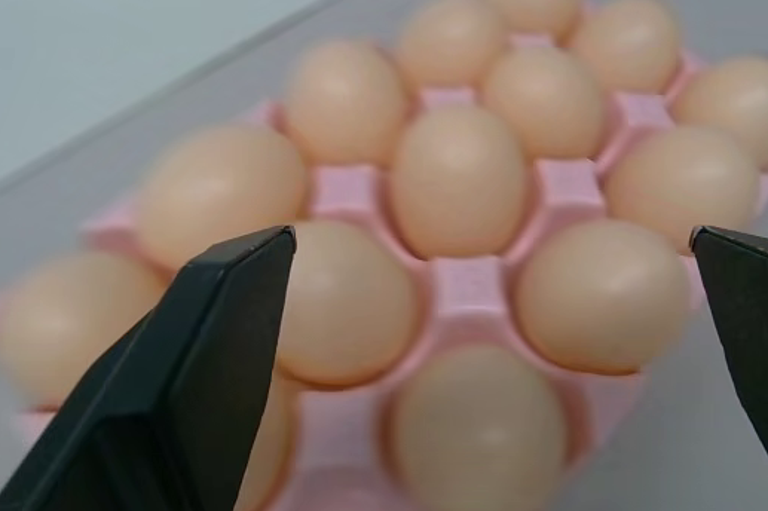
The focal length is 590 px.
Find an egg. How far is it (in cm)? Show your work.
Position in the image: (476, 422)
Opposite edges: (416, 375), (544, 503)
Size in pixels = √((544 − 416)² + (503 − 375)²) = 181 px
Actual size ≈ 3.7 cm
Depth = focal length × actual size / size in pixels = 590 × 3.7 / 181 = 12.1 cm
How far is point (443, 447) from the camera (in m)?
0.12
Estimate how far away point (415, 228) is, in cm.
15.5
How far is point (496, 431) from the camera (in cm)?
11.5
